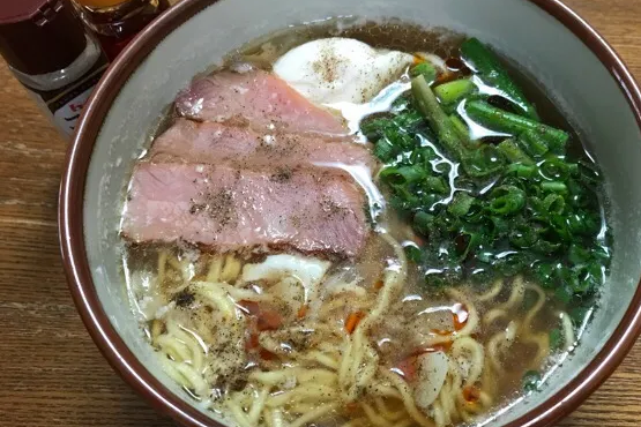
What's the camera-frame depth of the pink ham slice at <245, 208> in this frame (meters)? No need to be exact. about 0.28 m
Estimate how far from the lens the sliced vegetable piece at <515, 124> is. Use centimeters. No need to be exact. about 29 cm
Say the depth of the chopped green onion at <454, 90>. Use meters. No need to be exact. about 0.30 m
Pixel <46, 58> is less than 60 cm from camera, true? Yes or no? yes
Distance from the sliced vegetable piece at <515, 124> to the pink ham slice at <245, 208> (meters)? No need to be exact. about 0.08 m
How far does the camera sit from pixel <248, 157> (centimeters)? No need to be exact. about 30 cm
